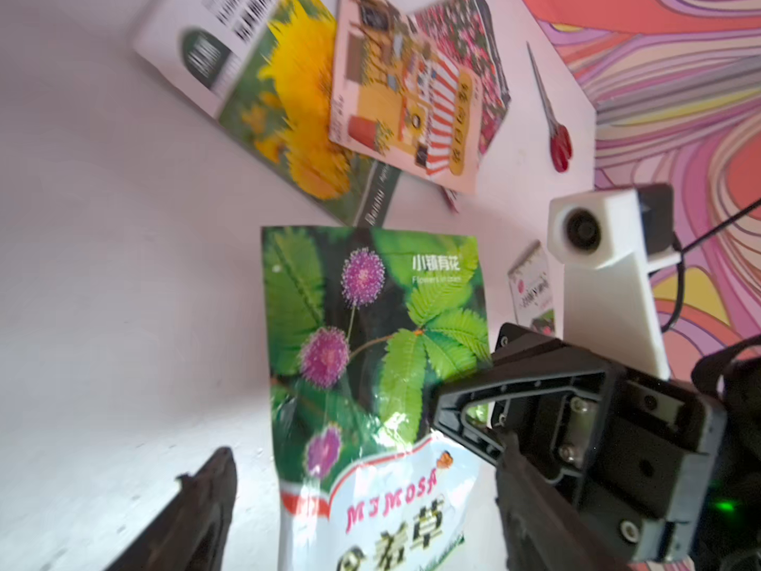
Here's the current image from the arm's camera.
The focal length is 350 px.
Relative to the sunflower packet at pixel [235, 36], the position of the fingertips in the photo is lower.
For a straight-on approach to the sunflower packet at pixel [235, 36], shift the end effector 69 millimetres to the left and 106 millimetres up.
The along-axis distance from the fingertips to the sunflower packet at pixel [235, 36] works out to 163 millimetres.
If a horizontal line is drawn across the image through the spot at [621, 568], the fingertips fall above it.
